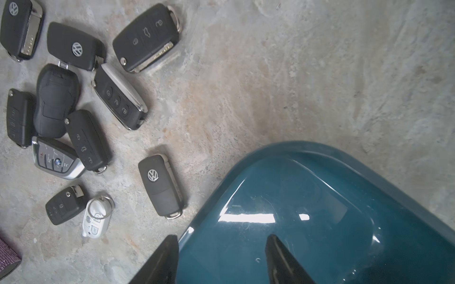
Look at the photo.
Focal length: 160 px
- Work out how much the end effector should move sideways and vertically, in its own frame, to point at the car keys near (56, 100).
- left 18.5 centimetres / up 5.5 centimetres
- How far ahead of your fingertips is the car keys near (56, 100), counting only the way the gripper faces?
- around 11.8 centimetres
